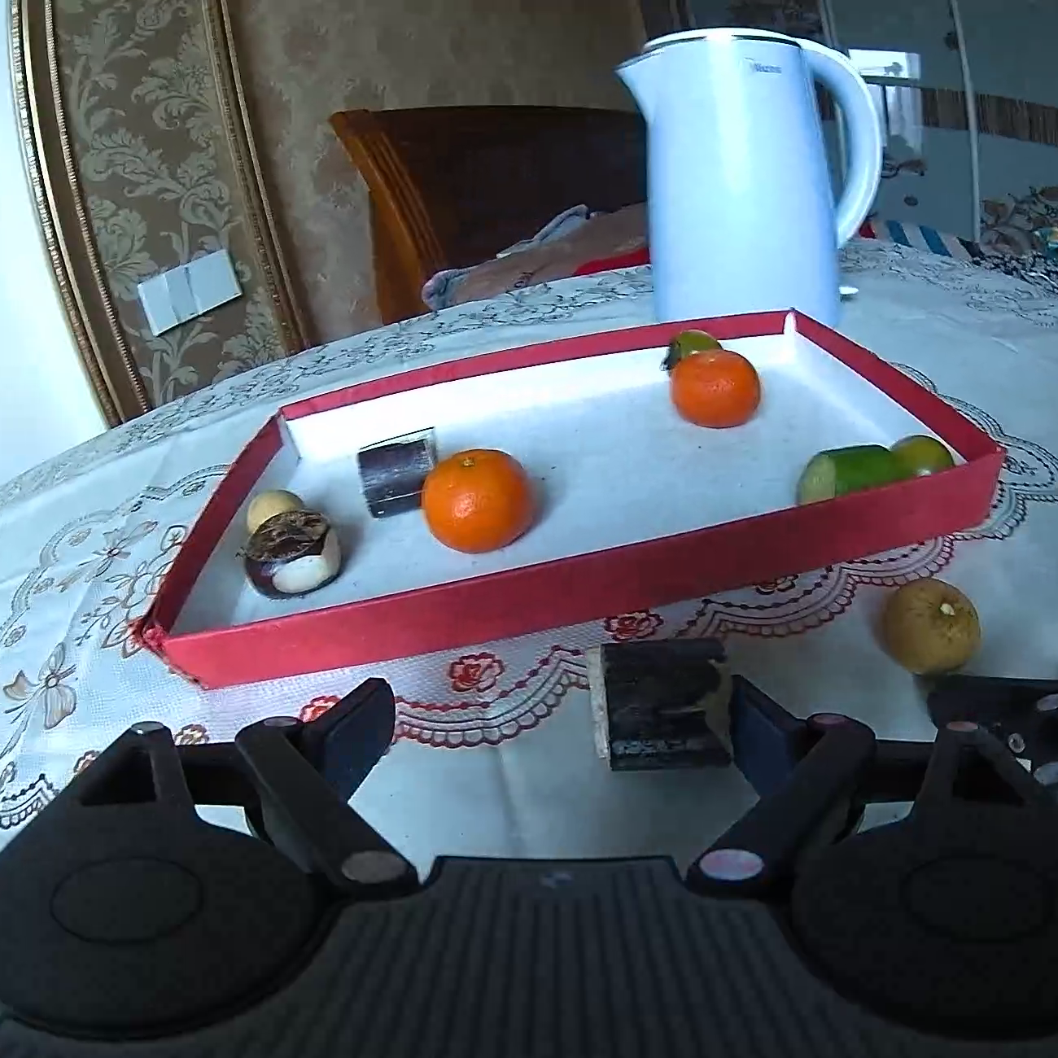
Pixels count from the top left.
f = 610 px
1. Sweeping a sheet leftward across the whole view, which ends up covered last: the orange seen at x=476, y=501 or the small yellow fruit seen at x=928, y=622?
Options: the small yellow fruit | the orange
the orange
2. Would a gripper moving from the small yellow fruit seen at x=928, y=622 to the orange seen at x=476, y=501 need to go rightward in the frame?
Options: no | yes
no
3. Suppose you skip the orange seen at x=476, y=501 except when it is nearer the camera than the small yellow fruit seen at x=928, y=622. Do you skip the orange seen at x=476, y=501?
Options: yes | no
yes
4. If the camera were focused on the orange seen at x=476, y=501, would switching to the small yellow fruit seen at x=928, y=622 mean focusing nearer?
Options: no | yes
yes
